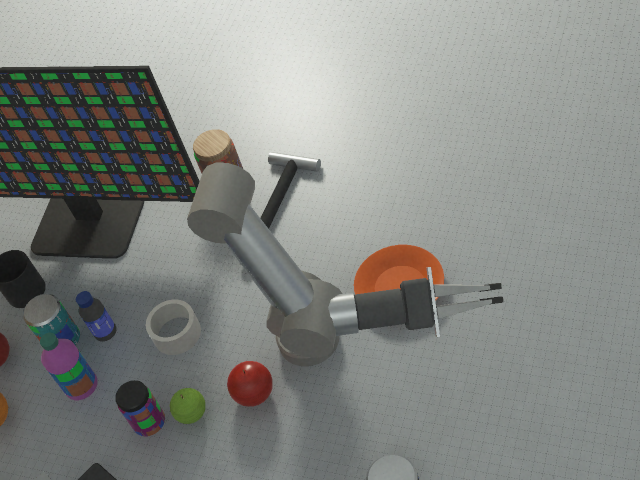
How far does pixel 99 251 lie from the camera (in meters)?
2.244

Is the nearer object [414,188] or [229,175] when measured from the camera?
[229,175]

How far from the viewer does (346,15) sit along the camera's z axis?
2.552 m

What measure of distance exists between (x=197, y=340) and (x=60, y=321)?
25.9 cm

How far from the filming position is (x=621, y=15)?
2.373 meters

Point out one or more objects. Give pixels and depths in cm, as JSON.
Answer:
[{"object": "monitor", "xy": [89, 153], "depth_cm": 209.7}, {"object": "bottle", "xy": [95, 316], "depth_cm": 205.3}]

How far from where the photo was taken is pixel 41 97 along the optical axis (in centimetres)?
198.8

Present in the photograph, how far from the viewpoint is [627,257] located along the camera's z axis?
1.993m

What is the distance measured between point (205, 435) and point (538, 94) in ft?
3.241

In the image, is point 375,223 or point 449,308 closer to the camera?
point 449,308

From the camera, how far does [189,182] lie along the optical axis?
2111 millimetres

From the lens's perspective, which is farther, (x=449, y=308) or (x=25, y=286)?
(x=25, y=286)

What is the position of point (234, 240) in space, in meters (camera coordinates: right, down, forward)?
(-0.134, 0.001, 1.706)

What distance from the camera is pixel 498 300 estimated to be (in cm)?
176.3

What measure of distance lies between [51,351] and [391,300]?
0.635 metres

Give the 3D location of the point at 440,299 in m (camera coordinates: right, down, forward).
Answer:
(0.223, 0.110, 2.019)

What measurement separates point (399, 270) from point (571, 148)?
0.437m

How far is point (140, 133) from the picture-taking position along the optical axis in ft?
6.620
